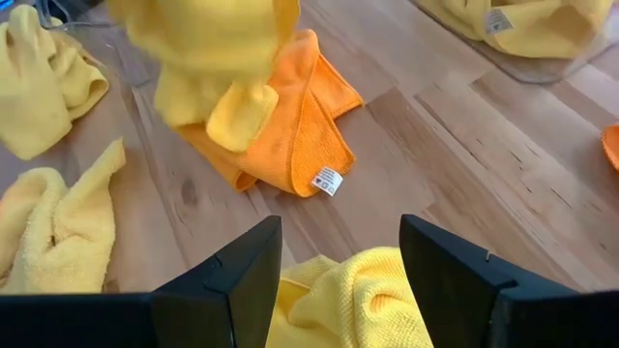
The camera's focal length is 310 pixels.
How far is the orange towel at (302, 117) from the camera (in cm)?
31.6
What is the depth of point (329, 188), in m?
0.29
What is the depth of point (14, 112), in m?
0.37
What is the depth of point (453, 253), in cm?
7.5
